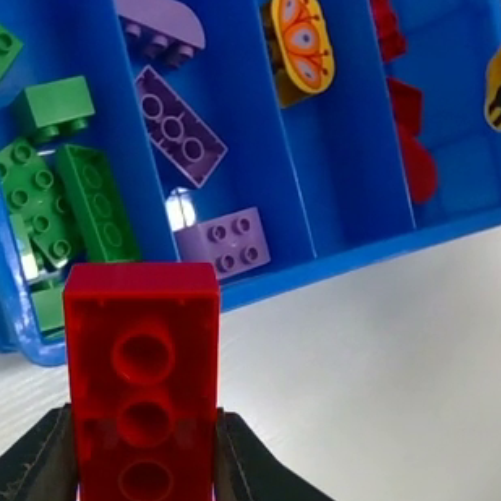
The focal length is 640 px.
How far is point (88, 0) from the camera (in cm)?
31.0
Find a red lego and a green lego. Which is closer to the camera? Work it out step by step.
Red lego: pixel (141, 320), depth ~ 13.0 cm
Green lego: pixel (83, 166), depth ~ 32.8 cm
Compare the depths: 13.0 < 32.8
Closer: red lego
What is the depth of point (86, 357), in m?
0.133
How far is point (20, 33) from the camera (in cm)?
32.7
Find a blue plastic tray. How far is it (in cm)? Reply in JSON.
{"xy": [318, 164], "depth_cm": 42.2}
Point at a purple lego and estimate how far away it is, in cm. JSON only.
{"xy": [162, 28], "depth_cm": 33.3}
